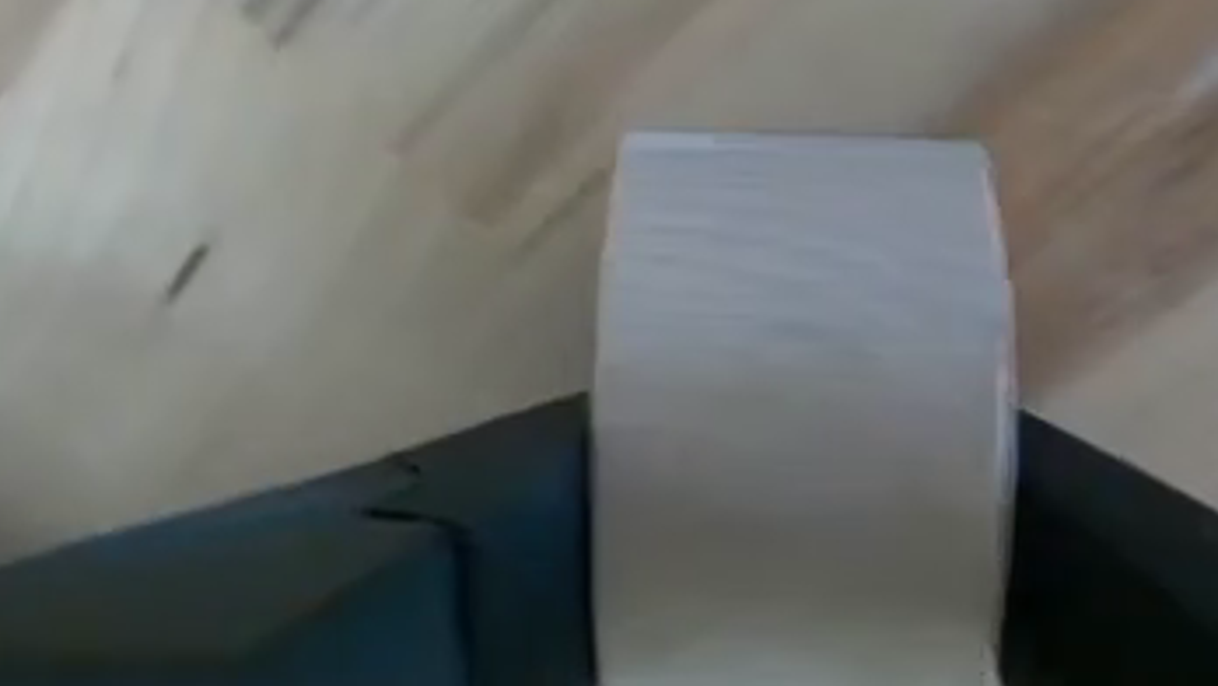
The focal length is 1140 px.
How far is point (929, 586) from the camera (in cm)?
8.6
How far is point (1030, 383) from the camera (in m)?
0.107
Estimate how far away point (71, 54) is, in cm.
9.9
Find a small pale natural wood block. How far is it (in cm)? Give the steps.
Location: (806, 320)
Edges: (597, 434), (1006, 449)
Apparent size = sqrt((1006 - 597)^2 + (449 - 434)^2) = 409 px
Actual size ≈ 3.1 cm
Depth = focal length * actual size / apparent size = 1140 * 3.1 / 409 = 8.6 cm
